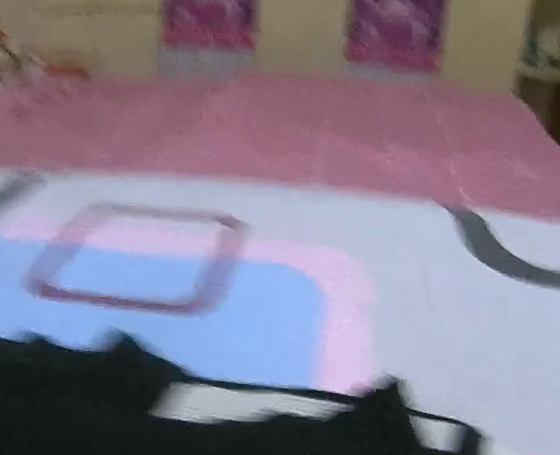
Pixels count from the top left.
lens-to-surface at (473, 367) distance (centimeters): 27
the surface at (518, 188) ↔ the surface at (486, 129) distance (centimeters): 41
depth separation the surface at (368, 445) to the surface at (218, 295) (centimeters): 11
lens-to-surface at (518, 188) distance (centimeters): 116
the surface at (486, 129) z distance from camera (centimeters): 152
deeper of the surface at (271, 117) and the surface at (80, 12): surface at (80, 12)
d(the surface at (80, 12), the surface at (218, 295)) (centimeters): 244
